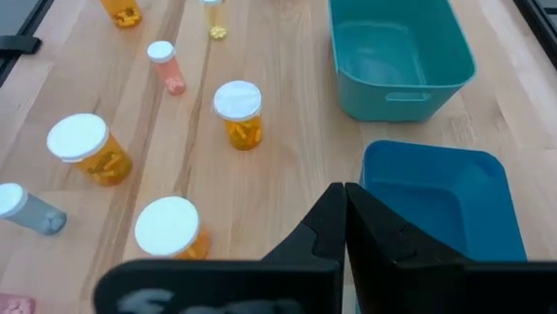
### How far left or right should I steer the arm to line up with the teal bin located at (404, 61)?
right 114 mm

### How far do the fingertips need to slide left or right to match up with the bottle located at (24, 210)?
left 235 mm

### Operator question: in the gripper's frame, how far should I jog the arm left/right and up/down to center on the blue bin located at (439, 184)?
right 122 mm, down 102 mm

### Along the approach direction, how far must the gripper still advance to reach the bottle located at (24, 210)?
around 112 mm

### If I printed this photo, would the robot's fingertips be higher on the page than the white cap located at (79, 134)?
no

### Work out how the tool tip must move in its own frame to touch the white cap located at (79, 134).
left 208 mm, down 32 mm, forward 152 mm

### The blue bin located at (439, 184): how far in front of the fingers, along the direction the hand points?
around 195 mm

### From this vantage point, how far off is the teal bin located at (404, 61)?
around 427 mm

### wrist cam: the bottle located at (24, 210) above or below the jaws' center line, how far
down 81 mm

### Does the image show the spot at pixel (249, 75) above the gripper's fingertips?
yes

